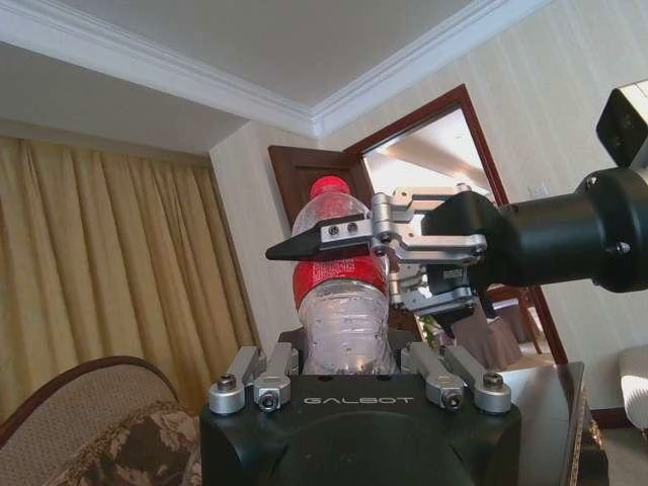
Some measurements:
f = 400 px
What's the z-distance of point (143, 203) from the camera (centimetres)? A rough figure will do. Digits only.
264
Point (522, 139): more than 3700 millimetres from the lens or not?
No
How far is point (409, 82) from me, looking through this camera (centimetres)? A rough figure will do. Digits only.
259
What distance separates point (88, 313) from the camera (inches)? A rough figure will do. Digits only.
84
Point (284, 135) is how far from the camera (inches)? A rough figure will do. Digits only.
106
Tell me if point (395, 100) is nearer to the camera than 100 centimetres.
No
